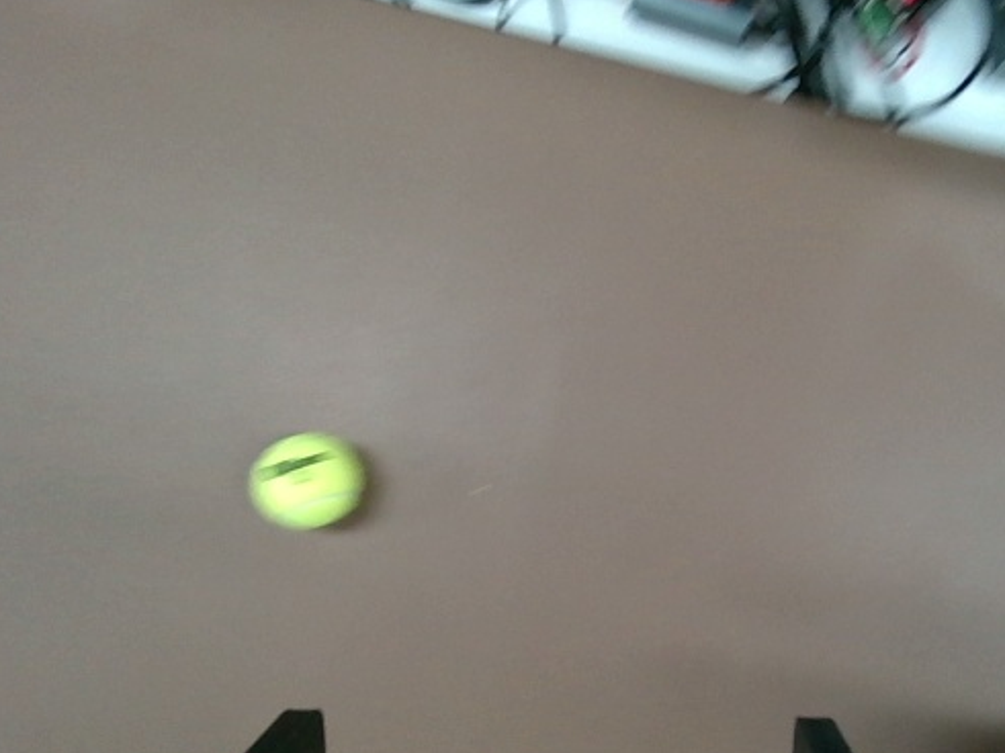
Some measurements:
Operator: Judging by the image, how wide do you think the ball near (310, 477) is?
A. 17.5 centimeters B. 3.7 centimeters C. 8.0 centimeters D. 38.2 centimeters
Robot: C
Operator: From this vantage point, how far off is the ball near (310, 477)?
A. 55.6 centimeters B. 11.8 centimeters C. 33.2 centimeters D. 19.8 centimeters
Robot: A
